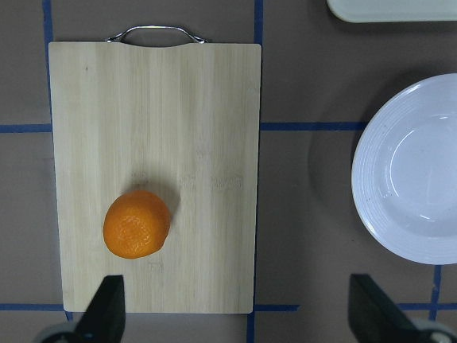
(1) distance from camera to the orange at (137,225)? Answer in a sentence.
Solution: Measured from the camera, the orange at (137,225) is 38.3cm away.
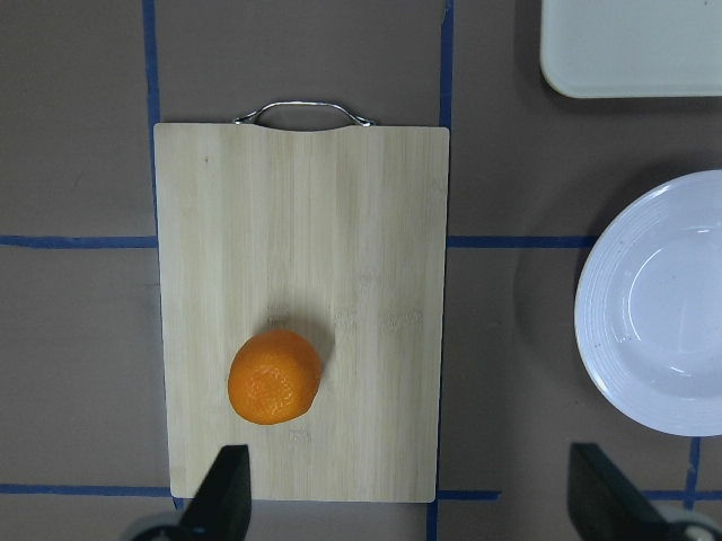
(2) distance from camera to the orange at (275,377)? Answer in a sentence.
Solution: Measured from the camera, the orange at (275,377) is 39.1cm away.
